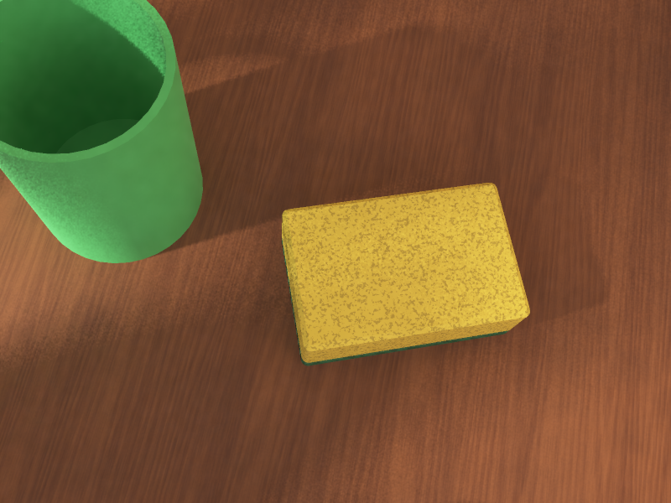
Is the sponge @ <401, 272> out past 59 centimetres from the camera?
Nope

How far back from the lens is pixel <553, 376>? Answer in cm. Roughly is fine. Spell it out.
Thirty-one centimetres

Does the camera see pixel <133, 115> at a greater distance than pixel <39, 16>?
Yep

